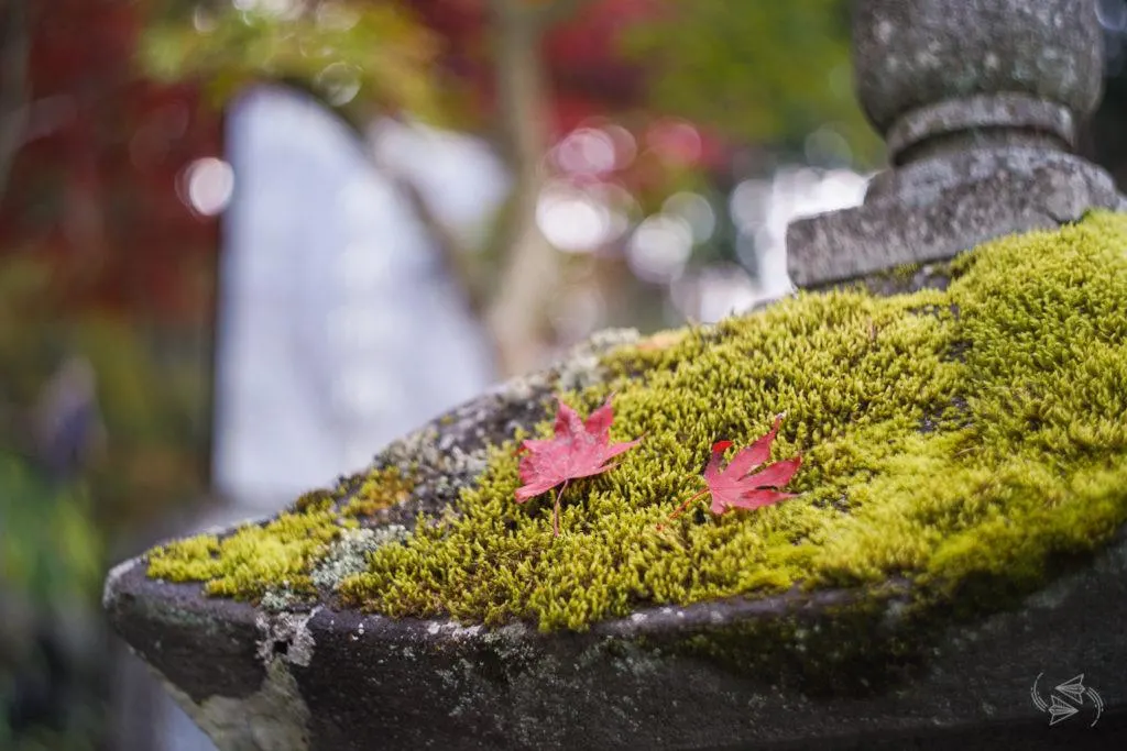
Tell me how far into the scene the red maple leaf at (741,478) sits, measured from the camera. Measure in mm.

410

